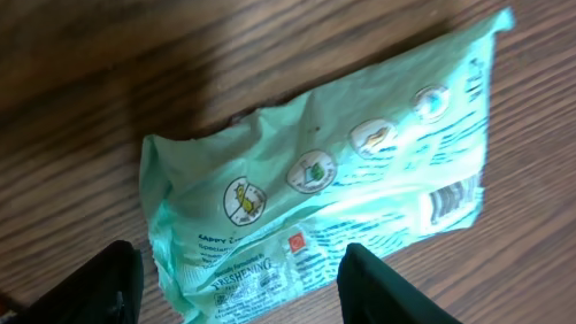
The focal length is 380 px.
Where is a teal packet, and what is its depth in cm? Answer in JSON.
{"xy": [345, 168], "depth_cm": 10.9}
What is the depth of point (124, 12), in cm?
10.6
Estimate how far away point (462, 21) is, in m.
0.130
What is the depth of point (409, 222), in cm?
12.3
